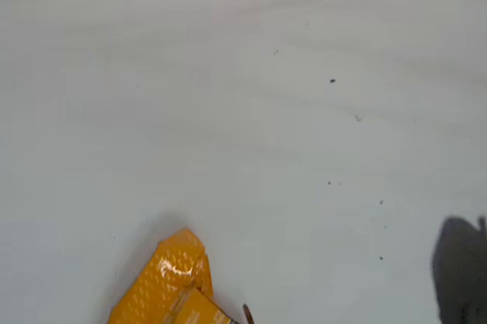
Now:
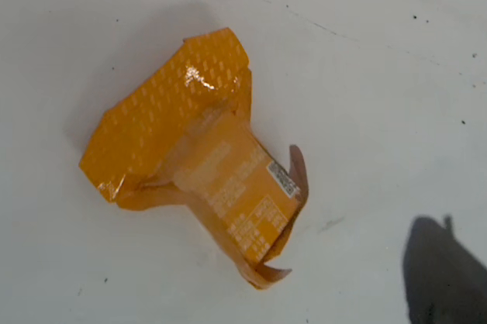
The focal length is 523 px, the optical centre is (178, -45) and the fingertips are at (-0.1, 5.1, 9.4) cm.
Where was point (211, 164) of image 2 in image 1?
out of view
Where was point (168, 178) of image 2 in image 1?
out of view
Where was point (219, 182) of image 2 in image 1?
out of view
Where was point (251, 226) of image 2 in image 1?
out of view
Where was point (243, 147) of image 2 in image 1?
[208, 313]
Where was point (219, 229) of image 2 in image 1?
out of view
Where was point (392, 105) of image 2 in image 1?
[321, 257]
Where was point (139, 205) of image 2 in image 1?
out of view
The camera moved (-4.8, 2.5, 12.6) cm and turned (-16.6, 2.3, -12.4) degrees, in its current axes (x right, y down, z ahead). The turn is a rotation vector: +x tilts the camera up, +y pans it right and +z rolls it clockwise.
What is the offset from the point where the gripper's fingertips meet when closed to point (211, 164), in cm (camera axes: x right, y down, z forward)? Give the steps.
Same point in image 1: out of view, so can't triangulate
Depth ≈ 18.1 cm
Right of the camera ≈ 1.1 cm
Down from the camera ≈ 6.8 cm
From the fingertips = (right, down, depth) - fingertips = (1.1, 6.8, 18.1) - (-0.1, 5.1, 9.4) = (1.2, 1.7, 8.7) cm
Between the fingers? no
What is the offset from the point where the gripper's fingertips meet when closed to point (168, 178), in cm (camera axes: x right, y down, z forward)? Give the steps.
Same point in image 1: out of view, so can't triangulate
Depth ≈ 18.0 cm
Right of the camera ≈ -0.3 cm
Down from the camera ≈ 7.2 cm
From the fingertips = (right, down, depth) - fingertips = (-0.3, 7.2, 18.0) - (-0.1, 5.1, 9.4) = (-0.2, 2.1, 8.6) cm
Between the fingers? no
